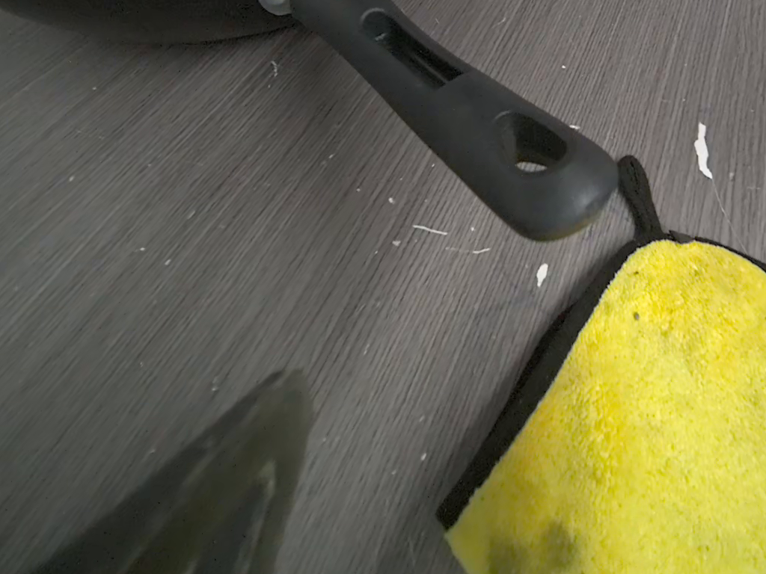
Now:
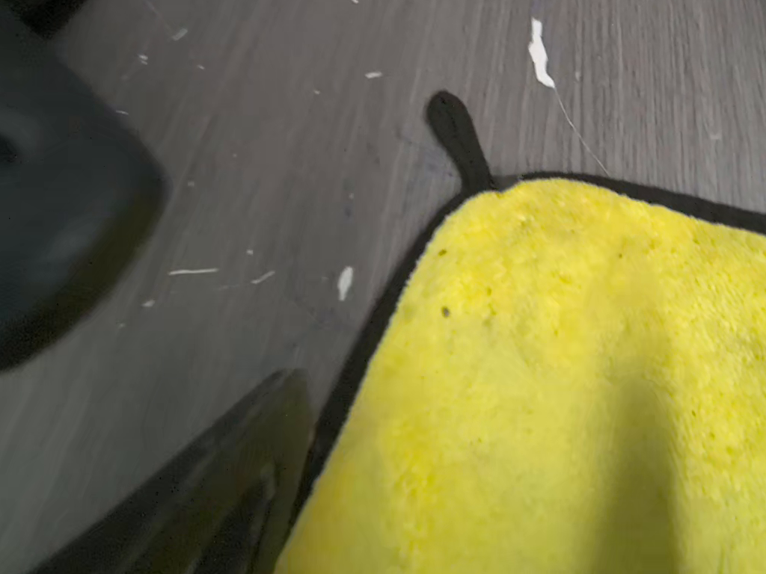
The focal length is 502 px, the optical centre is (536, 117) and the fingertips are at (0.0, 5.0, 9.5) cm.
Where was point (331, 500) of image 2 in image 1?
[547, 420]
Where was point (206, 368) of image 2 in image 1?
[435, 302]
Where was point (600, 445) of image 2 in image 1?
[741, 449]
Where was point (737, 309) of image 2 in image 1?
out of view
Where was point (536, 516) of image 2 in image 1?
[690, 484]
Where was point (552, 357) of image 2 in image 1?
[712, 374]
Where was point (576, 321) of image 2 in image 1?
[732, 354]
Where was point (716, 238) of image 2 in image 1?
out of view
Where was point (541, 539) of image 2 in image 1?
[692, 501]
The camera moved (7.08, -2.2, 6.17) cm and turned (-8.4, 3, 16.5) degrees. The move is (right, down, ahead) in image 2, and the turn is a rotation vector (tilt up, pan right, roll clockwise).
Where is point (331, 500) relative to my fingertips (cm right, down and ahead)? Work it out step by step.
Same point in image 1: (547, 420)
Lens distortion: small
Without the rotation = (547, 420) rotated by (8.4, -3, -16.5) degrees = (590, 317)
Shift in x = 590 - 331 = 259 px
Pixels from centre = 590 - 536 = 54 px
Depth = (focal length * move right - pixels from centre * move ahead) / shift = (502 * 7.08 - 54 * 6.17) / 259 = (3554.16 - 333.18) / 259 = 3220.98 / 259 = 12.4 cm
Right of the camera: about -5.1 cm
Down from the camera: about 8.9 cm
Offset = (right, down, depth) - fingertips = (-5.1, 8.9, 12.4) - (0.0, 5.0, 9.5) = (-5.1, 3.9, 2.9) cm
Between the fingers? no
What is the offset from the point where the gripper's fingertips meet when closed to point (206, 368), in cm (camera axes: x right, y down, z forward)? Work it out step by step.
Same point in image 1: (435, 302)
Lens distortion: small
Without the rotation = (435, 302) rotated by (8.4, -3, -16.5) degrees = (458, 248)
Shift in x = 458 - 206 = 252 px
Pixels from centre = 458 - 536 = -78 px
Depth = (focal length * move right - pixels from centre * move ahead) / shift = (502 * 7.08 - (-78) * 6.17) / 252 = (3554.16 - (-481.26)) / 252 = 4035.42 / 252 = 16.0 cm
Right of the camera: about -10.6 cm
Down from the camera: about 7.5 cm
Offset = (right, down, depth) - fingertips = (-10.6, 7.5, 16.0) - (0.0, 5.0, 9.5) = (-10.6, 2.5, 6.5) cm
Between the fingers? no
